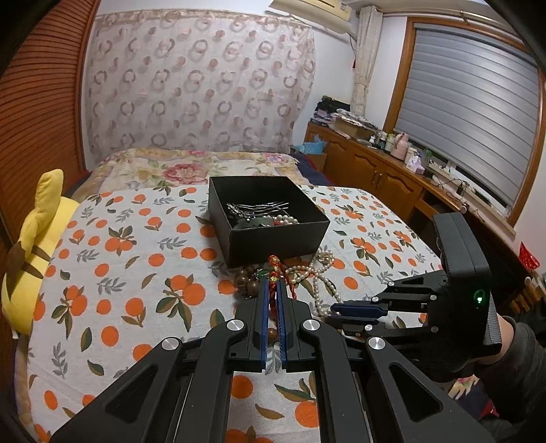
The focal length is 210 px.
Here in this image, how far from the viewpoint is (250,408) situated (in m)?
0.123

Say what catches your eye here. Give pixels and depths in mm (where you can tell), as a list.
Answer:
- wooden cabinet (385, 173): 1385 mm
- yellow plush toy (31, 245)
- black open box (270, 218): 295 mm
- floral quilt (191, 167): 1111 mm

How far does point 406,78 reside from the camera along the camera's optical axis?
1.319 metres

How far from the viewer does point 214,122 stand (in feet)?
5.941

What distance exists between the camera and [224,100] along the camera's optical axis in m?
1.699

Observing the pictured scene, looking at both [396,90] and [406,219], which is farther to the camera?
[396,90]

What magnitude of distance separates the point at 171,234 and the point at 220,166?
101.2 centimetres

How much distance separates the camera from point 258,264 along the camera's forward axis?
253 mm

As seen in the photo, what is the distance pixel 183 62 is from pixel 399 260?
213.3cm

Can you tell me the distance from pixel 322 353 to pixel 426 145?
2.049 meters

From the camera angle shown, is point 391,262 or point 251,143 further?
point 251,143

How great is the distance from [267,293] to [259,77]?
7.182ft

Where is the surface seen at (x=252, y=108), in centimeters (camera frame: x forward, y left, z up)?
(184.4, 20.7, 124.5)

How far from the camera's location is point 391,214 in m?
0.459

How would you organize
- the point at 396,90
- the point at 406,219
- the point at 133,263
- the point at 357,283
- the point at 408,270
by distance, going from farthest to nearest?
the point at 396,90, the point at 406,219, the point at 408,270, the point at 357,283, the point at 133,263

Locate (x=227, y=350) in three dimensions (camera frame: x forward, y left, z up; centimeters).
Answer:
(6.7, 1.7, -4.3)

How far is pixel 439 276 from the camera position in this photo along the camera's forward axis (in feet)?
0.543

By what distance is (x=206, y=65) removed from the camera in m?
1.403
